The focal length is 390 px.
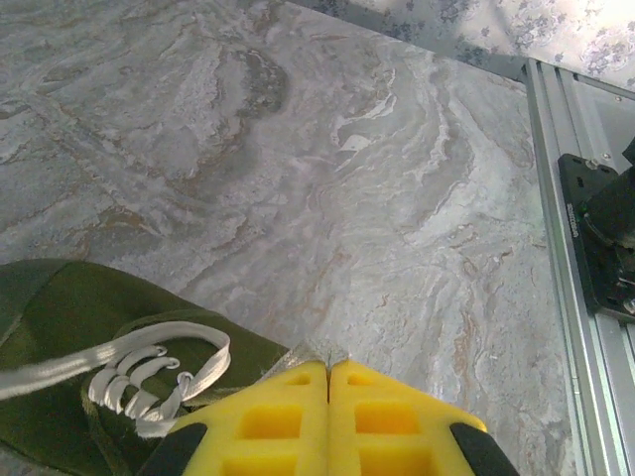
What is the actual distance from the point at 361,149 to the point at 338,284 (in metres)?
0.153

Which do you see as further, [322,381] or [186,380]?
[186,380]

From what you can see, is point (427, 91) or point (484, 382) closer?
point (484, 382)

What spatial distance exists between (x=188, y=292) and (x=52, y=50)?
0.961 feet

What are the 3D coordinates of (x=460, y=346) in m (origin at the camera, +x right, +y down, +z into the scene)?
(0.103, 0.080, 0.289)

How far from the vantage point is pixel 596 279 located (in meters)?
0.340

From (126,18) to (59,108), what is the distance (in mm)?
156

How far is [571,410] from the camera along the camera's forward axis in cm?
27.9

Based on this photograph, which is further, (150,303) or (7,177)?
(7,177)

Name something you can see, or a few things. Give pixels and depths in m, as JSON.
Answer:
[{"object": "black mount", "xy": [605, 228], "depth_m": 0.359}, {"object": "shoe", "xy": [60, 328], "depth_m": 0.200}]

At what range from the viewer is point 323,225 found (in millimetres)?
323

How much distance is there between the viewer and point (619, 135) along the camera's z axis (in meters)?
0.504

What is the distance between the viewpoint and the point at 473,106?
0.471m

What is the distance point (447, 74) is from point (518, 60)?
17.0cm

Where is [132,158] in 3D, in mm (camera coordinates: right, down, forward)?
(-157, -66, 319)

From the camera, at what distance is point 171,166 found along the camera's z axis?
32.3cm

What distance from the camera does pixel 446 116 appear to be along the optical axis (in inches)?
17.59

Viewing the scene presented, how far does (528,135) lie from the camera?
0.462m
